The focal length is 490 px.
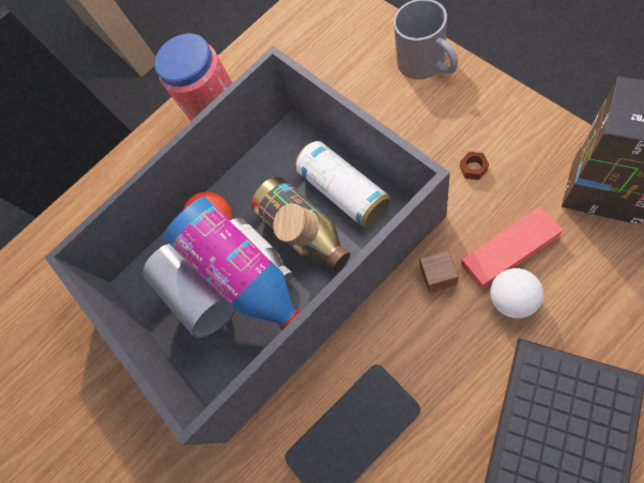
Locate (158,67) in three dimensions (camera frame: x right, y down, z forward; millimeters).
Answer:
(-215, -229, 644)

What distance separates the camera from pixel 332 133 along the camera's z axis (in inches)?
28.02

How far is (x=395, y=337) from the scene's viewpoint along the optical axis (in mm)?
602

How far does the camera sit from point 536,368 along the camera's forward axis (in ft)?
1.788

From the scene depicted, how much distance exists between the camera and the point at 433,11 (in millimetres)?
685

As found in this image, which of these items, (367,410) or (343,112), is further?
(343,112)

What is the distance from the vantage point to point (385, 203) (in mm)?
633

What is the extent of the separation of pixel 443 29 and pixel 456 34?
4.462 feet

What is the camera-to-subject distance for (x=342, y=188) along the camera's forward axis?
62.9 centimetres

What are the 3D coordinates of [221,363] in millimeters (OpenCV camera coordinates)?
(-130, 159, 632)

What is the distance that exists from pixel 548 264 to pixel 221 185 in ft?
1.506

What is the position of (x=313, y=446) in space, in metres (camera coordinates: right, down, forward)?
(-0.009, 0.239, 0.569)

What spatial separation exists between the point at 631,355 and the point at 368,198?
34.5 centimetres

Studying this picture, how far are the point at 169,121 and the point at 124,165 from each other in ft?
0.333

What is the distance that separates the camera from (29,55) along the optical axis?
55.79 inches

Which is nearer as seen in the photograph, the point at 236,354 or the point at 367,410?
the point at 367,410

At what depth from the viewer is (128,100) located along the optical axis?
2098mm

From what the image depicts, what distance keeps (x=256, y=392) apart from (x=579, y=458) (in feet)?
1.139

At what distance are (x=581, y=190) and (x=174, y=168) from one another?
506 millimetres

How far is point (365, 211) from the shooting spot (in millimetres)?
613
